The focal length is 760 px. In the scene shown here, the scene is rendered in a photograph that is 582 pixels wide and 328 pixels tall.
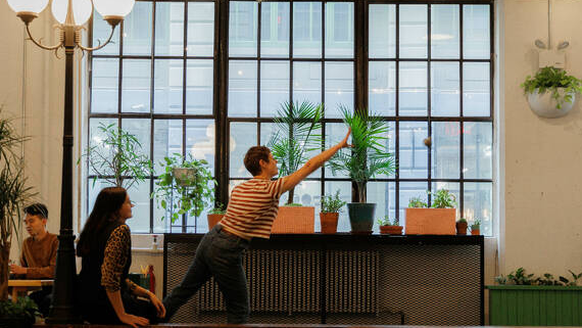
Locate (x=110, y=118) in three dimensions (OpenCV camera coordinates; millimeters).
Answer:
(-1850, -471, 7854)

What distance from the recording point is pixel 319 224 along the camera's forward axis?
25.4 feet

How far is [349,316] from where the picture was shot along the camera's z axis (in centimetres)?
725

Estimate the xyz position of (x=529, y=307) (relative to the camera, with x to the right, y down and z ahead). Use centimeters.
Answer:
(220, 132, 688)

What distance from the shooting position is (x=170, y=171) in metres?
7.46

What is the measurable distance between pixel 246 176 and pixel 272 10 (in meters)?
1.74

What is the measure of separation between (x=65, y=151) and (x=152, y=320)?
1.16 metres

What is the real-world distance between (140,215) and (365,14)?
3.10 m

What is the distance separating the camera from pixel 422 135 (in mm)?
7824

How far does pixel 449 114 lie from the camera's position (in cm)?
782

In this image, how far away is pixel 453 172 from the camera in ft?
25.5

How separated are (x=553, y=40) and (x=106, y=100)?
4568mm

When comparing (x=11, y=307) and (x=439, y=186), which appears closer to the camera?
(x=11, y=307)

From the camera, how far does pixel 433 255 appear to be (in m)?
7.41

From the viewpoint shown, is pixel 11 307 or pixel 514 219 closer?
pixel 11 307

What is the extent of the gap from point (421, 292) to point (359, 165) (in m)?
1.40

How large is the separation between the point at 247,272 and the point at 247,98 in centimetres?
184

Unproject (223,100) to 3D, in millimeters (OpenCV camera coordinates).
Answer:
(-695, -649, 7805)

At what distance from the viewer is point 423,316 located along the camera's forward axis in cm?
735

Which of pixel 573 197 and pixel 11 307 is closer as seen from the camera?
pixel 11 307

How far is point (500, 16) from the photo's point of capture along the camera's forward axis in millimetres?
7617
